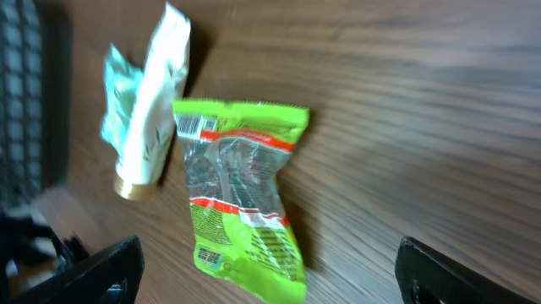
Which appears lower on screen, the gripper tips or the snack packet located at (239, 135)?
the gripper tips
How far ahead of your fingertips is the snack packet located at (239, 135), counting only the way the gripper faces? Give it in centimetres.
12.4
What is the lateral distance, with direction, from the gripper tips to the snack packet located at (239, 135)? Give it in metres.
0.022 to the left
